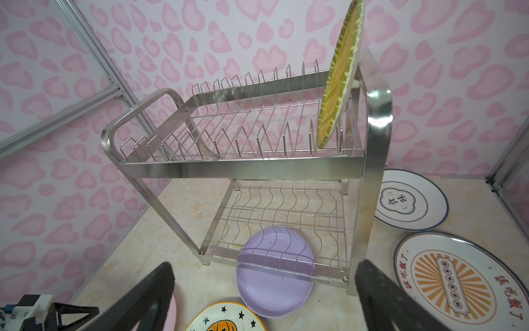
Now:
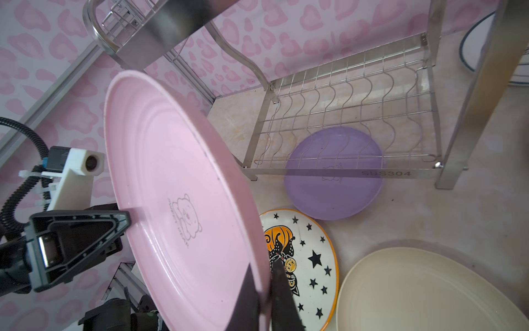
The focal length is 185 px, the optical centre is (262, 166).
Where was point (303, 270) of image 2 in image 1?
out of view
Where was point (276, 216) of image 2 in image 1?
[224, 309]
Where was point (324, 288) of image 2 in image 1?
out of view
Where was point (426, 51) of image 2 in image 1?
[341, 185]
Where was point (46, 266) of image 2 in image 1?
out of view
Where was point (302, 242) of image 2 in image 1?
out of view
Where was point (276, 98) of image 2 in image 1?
[238, 186]
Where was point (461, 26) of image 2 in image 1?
hidden
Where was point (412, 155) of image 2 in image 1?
[332, 263]
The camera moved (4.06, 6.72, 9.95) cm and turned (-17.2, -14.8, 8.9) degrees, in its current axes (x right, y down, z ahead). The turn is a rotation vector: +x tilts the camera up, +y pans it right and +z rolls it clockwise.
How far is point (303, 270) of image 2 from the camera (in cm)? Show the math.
Same point in image 1: out of view, so can't triangulate
Depth: about 33.0 cm
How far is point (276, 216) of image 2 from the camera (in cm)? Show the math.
Same point in image 1: (224, 309)
Lens distortion: small, but non-square pixels can throw off triangulation
Depth: about 39.9 cm
